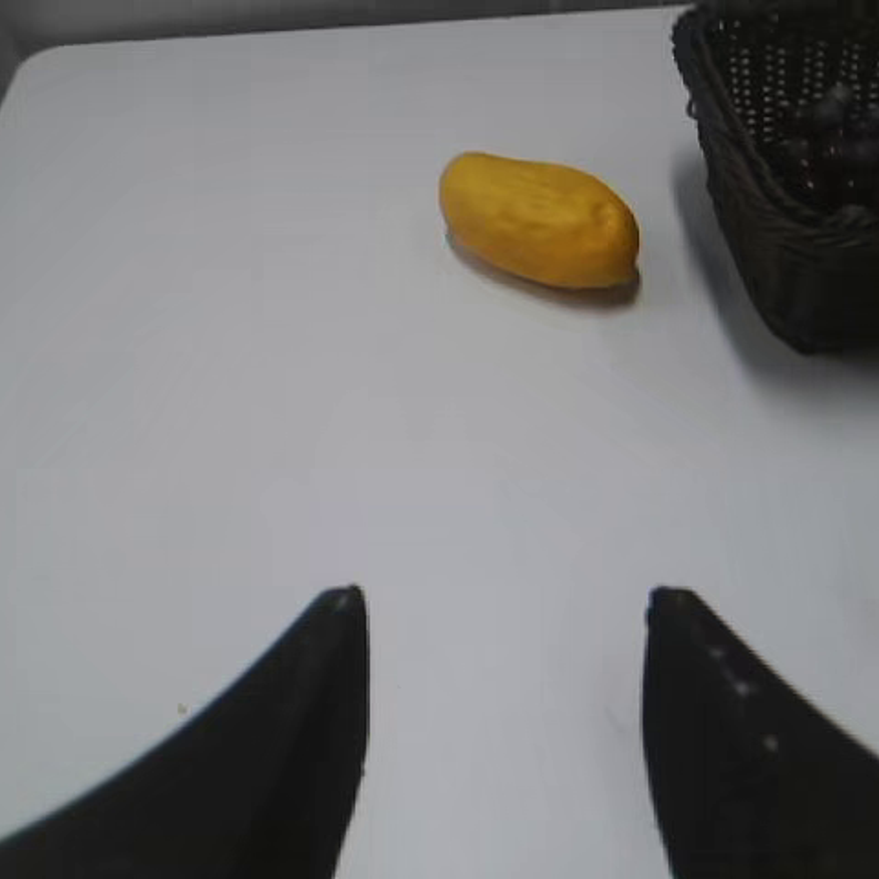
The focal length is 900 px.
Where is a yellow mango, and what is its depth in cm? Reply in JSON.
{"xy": [537, 222], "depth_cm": 46.1}
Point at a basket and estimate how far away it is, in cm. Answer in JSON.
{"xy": [872, 301], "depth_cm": 41.3}
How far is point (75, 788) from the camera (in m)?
0.34
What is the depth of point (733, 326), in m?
0.47
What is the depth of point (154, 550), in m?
0.40
